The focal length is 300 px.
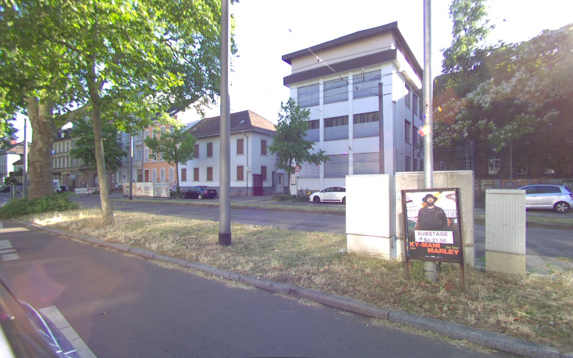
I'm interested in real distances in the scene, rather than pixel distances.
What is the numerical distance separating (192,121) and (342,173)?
91.9 feet

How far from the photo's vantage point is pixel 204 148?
41.0 m

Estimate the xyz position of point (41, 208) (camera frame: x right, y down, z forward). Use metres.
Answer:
(-11.08, 1.35, 13.73)

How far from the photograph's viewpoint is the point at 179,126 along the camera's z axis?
1457 inches

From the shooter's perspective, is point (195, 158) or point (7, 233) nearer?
point (7, 233)

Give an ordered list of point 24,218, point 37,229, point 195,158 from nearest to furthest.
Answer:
point 37,229
point 24,218
point 195,158

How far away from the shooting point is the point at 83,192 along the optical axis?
53.7m

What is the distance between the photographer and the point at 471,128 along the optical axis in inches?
942

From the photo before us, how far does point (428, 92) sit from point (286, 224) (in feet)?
27.8

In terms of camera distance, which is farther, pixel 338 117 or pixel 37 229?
pixel 338 117

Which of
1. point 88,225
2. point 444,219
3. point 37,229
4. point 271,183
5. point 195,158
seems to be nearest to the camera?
point 444,219

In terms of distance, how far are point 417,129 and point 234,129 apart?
22.5m

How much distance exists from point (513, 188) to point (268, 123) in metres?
40.1

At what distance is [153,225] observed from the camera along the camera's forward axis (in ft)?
29.5

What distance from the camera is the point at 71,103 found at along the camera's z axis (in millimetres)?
8623

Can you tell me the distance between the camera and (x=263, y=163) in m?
38.0

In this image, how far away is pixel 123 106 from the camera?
7.66 metres

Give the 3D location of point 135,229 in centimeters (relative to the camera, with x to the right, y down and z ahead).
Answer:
(-402, 138, 819)

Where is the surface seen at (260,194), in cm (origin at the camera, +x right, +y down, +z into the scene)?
(-269, 201, 3705)

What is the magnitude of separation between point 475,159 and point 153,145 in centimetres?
3911

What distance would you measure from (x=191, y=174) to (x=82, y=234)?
35.1 meters

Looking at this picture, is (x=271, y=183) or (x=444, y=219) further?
(x=271, y=183)

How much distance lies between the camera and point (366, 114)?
28283 mm
